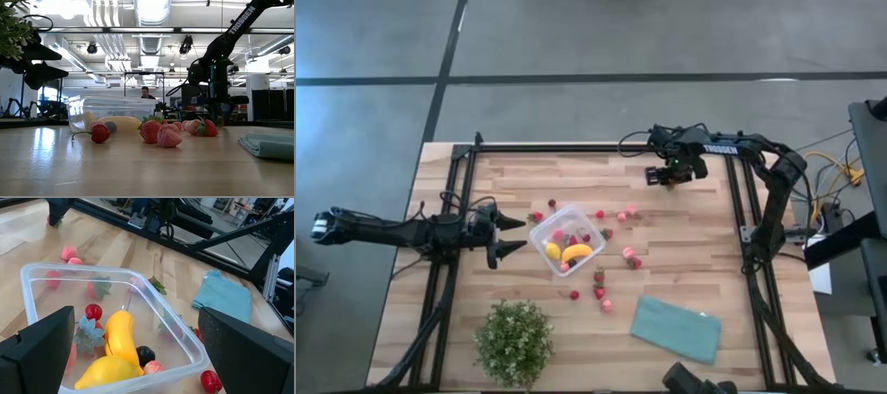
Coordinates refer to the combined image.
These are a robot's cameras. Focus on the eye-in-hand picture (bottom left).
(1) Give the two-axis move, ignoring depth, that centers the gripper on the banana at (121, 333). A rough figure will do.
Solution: Left by 0 inches / down by 4 inches
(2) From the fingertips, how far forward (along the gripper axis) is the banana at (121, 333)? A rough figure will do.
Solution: Around 5 inches
